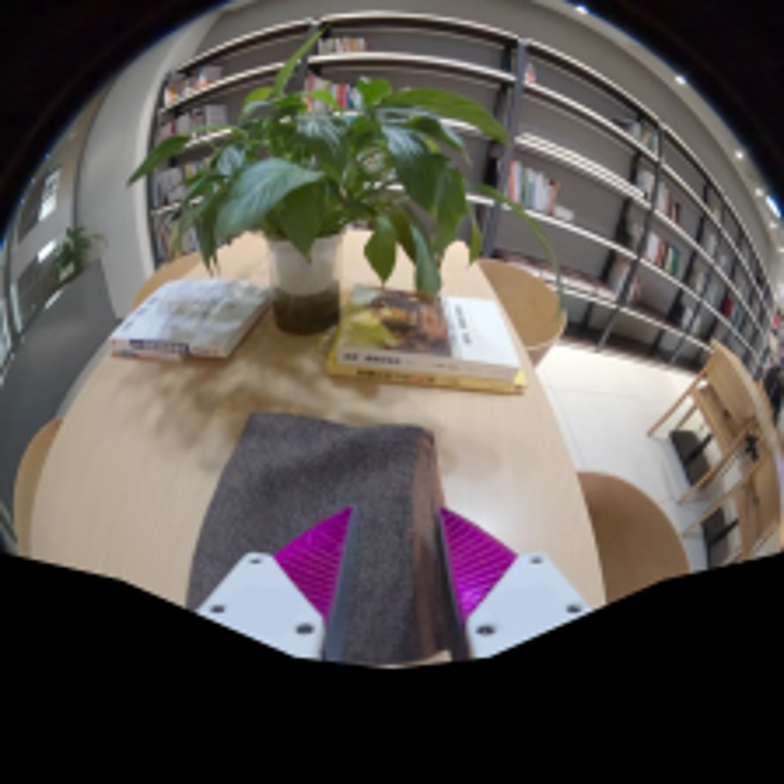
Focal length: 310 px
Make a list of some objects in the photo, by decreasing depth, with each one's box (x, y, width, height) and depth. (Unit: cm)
- wooden chair: [480, 259, 87, 105], 70.9 cm
- wooden chair: [133, 256, 67, 52], 62.1 cm
- book: [108, 280, 165, 77], 35.3 cm
- book: [336, 287, 186, 95], 34.7 cm
- book: [326, 343, 199, 53], 33.8 cm

